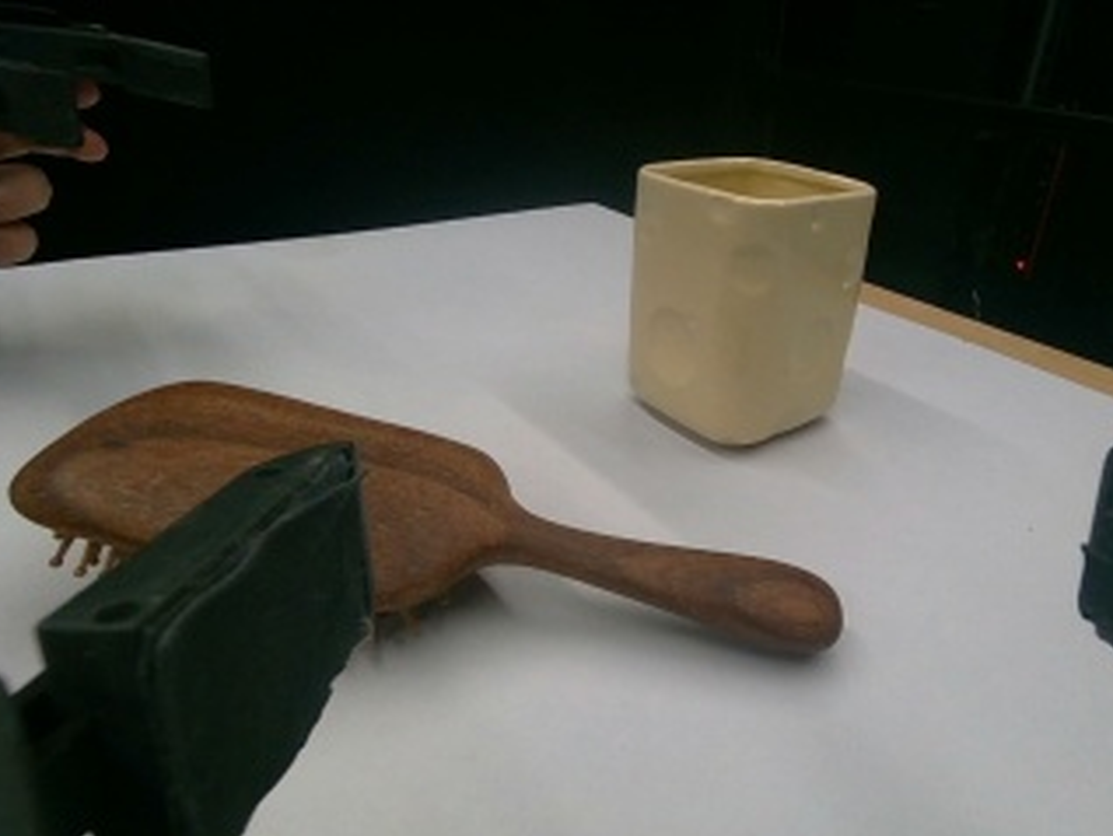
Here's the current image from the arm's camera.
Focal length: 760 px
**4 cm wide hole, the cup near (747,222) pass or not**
No

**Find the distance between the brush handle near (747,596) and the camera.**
21.9 cm

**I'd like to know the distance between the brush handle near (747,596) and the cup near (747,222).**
14.0 cm

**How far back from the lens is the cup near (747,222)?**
28.3 cm

